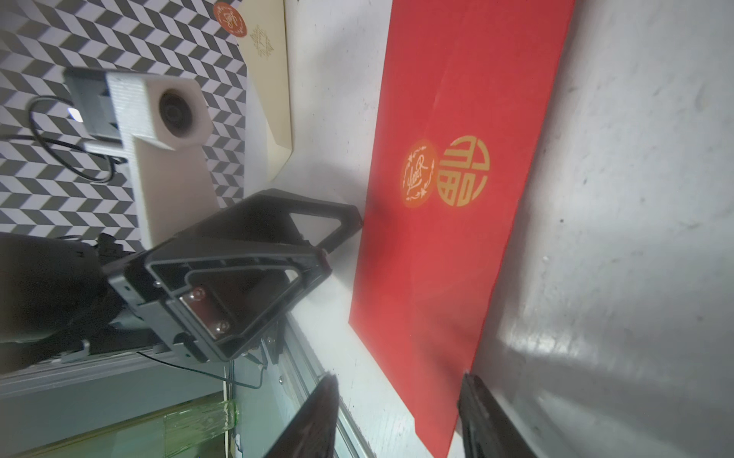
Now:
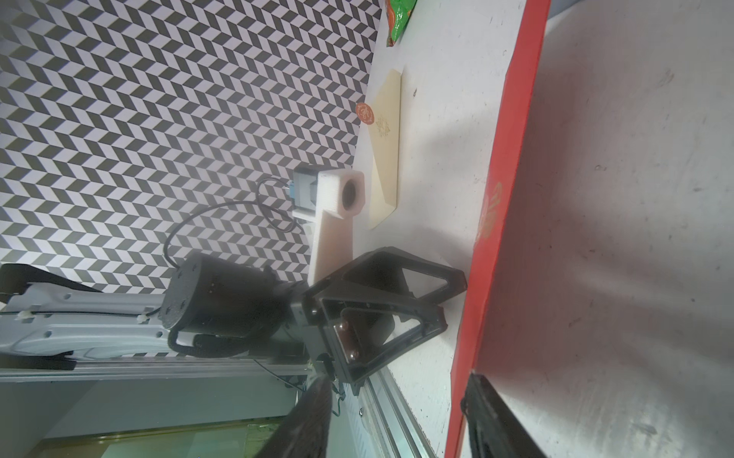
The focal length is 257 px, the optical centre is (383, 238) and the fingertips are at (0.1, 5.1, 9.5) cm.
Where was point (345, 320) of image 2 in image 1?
[197, 287]
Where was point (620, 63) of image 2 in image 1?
out of view
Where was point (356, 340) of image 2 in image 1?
[221, 309]
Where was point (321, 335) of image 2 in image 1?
[167, 311]
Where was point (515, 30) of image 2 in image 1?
out of view
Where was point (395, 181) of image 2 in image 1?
[287, 117]
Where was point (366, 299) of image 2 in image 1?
[219, 255]
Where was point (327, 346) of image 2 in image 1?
[181, 324]
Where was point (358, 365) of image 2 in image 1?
[229, 338]
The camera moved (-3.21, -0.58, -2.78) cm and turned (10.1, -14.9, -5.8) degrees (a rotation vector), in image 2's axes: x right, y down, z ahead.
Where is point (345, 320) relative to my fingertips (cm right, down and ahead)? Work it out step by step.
Same point in image 1: (197, 287)
Lens distortion: small
Corrected for the turn = (197, 287) rotated by (-10.1, 14.9, 5.8) degrees = (274, 311)
Parallax in x = 274 - 345 = -71 px
Pixels from centre = 274 - 383 = -109 px
Depth = (focal length · move right - pixels from centre · move ahead) / parallax = (257 · (-3.21) - (-109) · (-2.78)) / (-71) = (-824.97 - 303.02) / (-71) = -1127.99 / (-71) = 15.9 cm
Right of the camera ≈ -2.3 cm
Down from the camera ≈ 4.8 cm
Offset = (right, down, depth) - fingertips = (-2.3, 4.8, 15.9) - (0.1, 5.1, 9.5) = (-2.4, -0.3, 6.4) cm
Between the fingers? no
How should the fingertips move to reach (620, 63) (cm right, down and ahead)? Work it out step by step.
Same point in image 1: out of view, so can't triangulate
Depth ≈ 11.8 cm
Right of the camera ≈ 10.9 cm
Down from the camera ≈ -7.6 cm
Offset = (right, down, depth) - fingertips = (10.9, -7.6, 11.8) - (0.1, 5.1, 9.5) = (10.8, -12.7, 2.3) cm
Between the fingers? no
